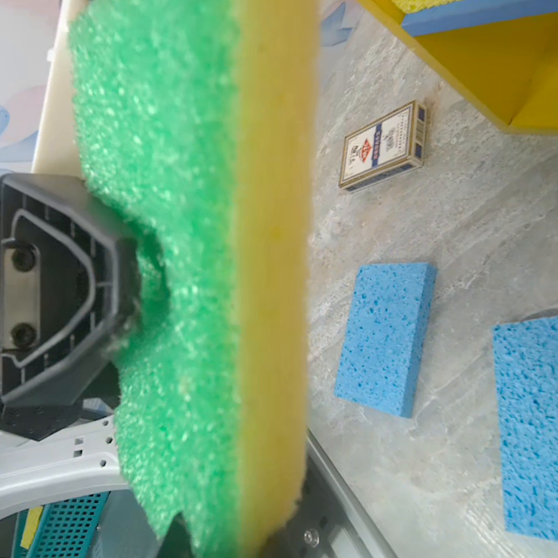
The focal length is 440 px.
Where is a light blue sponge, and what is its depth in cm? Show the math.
Position in the image: (379, 369)
Edges: (372, 407), (397, 263)
Apparent span = sqrt((397 - 372)**2 + (407 - 263)**2) = 146 px
Actual span ~ 11.8 cm
Depth = focal length * actual span / apparent span = 440 * 11.8 / 146 = 35.6 cm
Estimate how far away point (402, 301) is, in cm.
37.3
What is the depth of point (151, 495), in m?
0.10
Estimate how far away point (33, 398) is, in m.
0.12
